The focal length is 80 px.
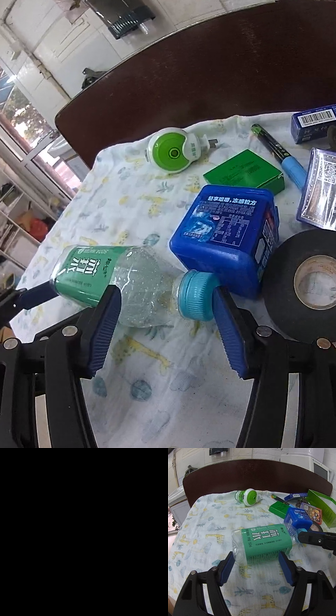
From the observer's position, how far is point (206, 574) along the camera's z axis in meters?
0.063

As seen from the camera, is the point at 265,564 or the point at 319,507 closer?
the point at 265,564

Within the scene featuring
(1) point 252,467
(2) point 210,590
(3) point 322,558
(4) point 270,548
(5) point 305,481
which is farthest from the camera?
(5) point 305,481

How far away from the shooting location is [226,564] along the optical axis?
0.085 m

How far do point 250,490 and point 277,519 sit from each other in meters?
0.124

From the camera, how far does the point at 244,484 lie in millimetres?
278

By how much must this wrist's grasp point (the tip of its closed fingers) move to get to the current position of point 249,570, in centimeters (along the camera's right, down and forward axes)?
(-1.4, 3.6, 0.4)

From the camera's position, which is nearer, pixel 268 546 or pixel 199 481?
pixel 268 546

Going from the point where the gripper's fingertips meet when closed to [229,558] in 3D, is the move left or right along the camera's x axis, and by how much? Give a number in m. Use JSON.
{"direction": "left", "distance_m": 0.039}

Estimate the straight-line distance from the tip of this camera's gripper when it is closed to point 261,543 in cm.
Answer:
2.8

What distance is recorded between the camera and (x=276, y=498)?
295mm

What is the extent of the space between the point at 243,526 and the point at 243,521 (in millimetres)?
23

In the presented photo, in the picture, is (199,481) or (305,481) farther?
(305,481)

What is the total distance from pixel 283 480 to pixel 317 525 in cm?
23.2

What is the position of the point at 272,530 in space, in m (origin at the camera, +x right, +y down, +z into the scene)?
(0.033, -0.003, 0.124)

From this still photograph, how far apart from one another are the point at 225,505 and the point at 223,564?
251 millimetres

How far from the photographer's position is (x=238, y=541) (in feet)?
0.378

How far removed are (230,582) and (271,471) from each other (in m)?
0.372

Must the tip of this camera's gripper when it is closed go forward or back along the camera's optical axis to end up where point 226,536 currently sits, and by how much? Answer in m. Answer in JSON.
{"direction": "forward", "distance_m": 0.055}

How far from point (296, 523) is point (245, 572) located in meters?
0.141

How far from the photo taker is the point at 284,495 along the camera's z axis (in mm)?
313

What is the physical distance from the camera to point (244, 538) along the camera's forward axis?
114 millimetres

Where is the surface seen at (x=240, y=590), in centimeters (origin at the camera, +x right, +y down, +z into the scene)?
(-2.3, 10.1, 11.0)

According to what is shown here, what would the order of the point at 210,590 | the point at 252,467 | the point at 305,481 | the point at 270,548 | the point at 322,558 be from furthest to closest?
the point at 305,481 > the point at 252,467 > the point at 322,558 > the point at 270,548 > the point at 210,590

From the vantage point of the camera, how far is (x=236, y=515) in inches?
9.35

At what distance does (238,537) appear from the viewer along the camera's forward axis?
11.9 centimetres

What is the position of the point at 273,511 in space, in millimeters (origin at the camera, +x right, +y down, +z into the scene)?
(66, -66, 234)
